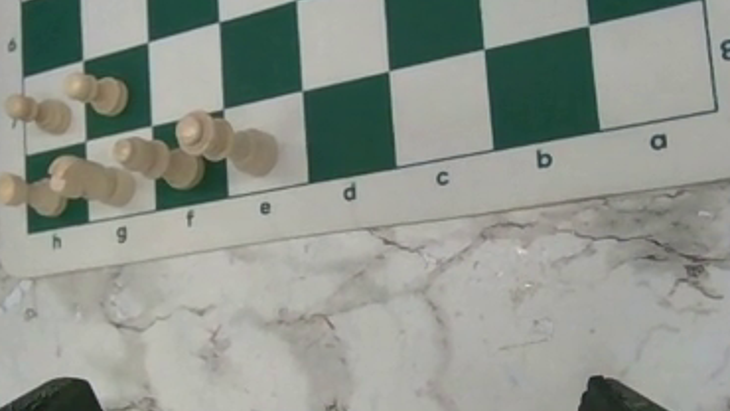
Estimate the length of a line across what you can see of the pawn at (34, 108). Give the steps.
Real size ≈ 2.7 cm
Edges: (9, 98), (69, 123)
Apparent size = √((69 − 9)² + (123 − 98)²) = 65 px
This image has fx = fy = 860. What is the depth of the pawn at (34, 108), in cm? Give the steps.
Distance from the camera = focal length × real size ÷ apparent size = 860 × 2.7 ÷ 65 = 35.7 cm
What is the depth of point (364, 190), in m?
0.32
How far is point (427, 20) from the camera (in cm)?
31.5
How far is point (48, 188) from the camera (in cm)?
38.0
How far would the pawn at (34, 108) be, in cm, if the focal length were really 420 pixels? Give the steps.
Distance from the camera = focal length × real size ÷ apparent size = 420 × 2.7 ÷ 65 = 17.4 cm
